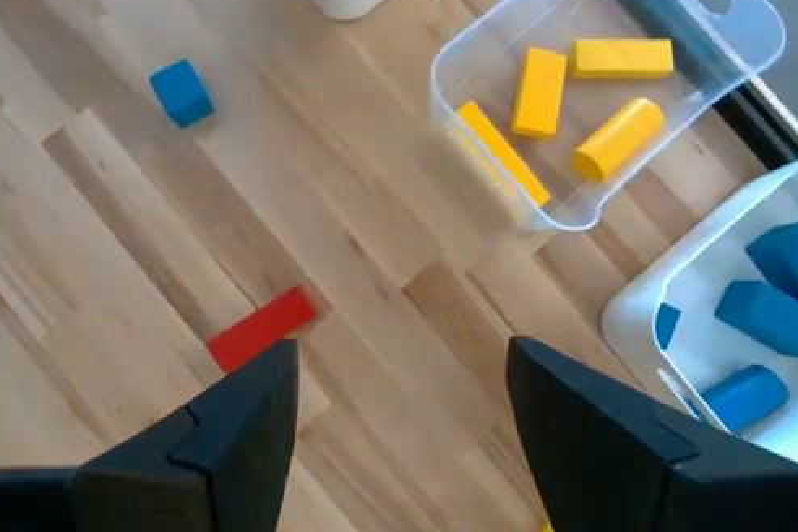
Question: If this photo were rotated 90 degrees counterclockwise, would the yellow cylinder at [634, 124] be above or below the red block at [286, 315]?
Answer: above

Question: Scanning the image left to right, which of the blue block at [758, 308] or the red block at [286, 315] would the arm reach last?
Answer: the blue block

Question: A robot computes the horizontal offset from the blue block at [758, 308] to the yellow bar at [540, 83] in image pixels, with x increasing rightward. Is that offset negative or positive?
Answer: negative

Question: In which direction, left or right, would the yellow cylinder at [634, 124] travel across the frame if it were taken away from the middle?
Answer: right

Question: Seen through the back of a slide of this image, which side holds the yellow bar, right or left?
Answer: left

